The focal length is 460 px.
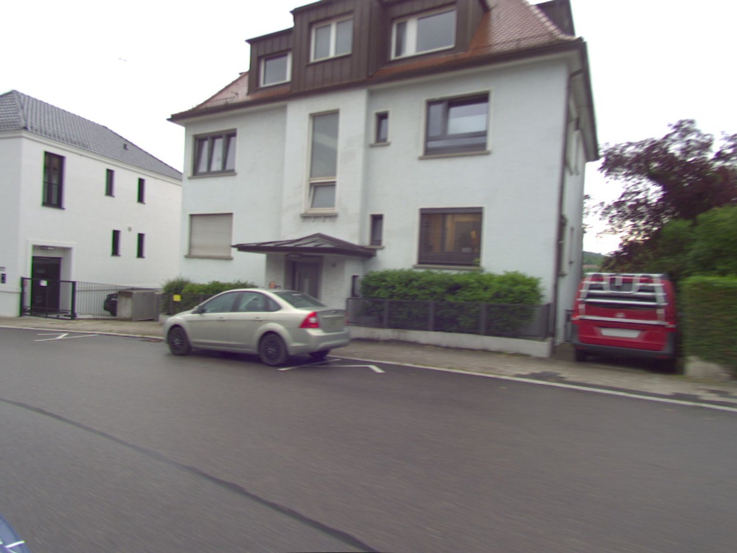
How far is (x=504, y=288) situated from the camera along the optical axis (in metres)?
11.0

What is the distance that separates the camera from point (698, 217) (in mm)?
17368

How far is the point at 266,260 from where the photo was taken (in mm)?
14260

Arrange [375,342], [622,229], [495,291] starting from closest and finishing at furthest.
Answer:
[495,291] → [375,342] → [622,229]

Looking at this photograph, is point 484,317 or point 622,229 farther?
point 622,229

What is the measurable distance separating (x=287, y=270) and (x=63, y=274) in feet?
44.4

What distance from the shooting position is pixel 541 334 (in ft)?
34.0

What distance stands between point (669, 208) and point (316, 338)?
49.7 ft

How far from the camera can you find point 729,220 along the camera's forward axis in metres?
13.8

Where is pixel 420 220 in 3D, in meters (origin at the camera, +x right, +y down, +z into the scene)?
(1.47, -1.54, 13.12)

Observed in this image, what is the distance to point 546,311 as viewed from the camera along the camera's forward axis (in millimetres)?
11499

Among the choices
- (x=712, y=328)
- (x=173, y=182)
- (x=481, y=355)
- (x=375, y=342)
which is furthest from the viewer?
(x=173, y=182)

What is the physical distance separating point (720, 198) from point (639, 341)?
10419mm

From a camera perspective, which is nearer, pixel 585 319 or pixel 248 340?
pixel 248 340

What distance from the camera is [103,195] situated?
2212 cm

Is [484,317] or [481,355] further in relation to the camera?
[484,317]

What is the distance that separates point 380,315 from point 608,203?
14.2 metres

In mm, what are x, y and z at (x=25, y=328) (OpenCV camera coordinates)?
(-11815, 1731, 15178)

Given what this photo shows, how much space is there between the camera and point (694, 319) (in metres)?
8.63

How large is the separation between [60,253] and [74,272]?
1.04m

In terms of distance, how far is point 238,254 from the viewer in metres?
16.2

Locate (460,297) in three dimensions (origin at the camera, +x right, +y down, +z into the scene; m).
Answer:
(2.28, 0.49, 11.57)

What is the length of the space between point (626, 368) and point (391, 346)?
16.4 feet
